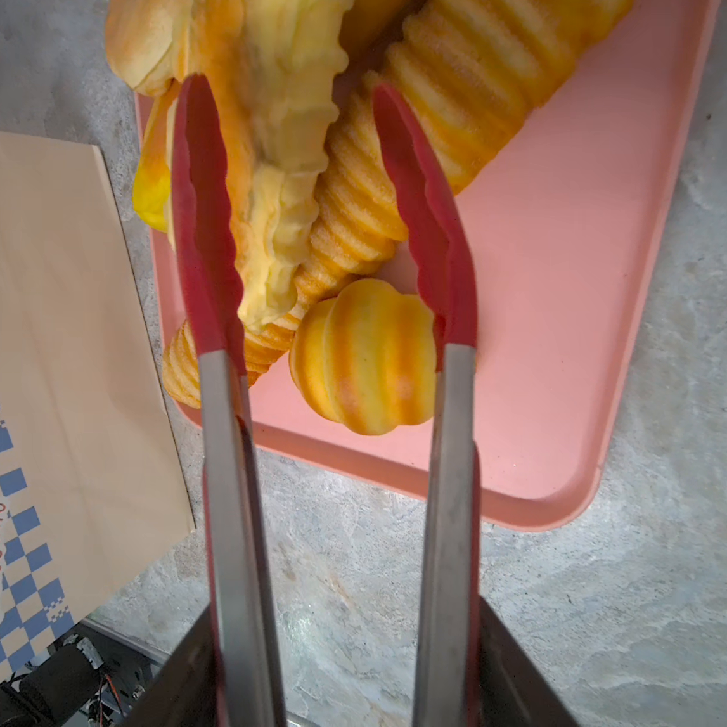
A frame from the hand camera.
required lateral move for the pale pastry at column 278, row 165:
left
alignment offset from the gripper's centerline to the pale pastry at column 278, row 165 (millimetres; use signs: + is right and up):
(-27, +81)
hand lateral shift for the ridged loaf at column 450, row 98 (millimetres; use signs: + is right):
+37
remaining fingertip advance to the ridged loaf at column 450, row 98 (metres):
0.121
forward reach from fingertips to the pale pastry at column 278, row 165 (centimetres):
10.5
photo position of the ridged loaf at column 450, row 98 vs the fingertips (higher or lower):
higher
